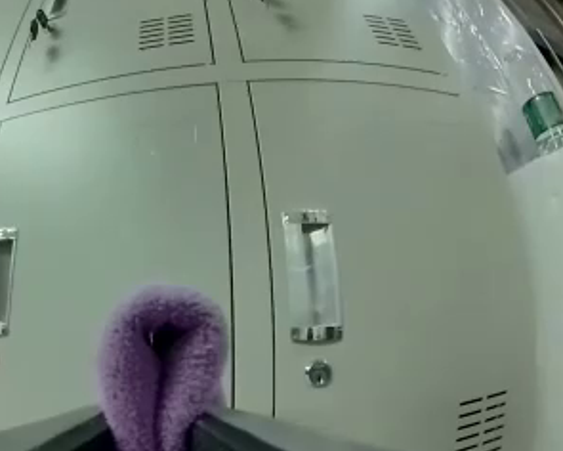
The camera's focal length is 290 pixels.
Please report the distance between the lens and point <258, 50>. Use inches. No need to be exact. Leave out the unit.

12

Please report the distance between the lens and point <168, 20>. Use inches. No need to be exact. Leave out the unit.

12

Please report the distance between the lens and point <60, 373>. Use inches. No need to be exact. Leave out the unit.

7

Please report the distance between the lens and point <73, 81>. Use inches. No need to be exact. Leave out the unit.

10

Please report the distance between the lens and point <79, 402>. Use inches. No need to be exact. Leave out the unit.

6

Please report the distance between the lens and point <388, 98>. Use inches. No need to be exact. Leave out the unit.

13

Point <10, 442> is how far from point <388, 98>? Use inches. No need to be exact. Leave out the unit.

16

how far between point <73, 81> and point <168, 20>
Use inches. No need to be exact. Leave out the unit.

6

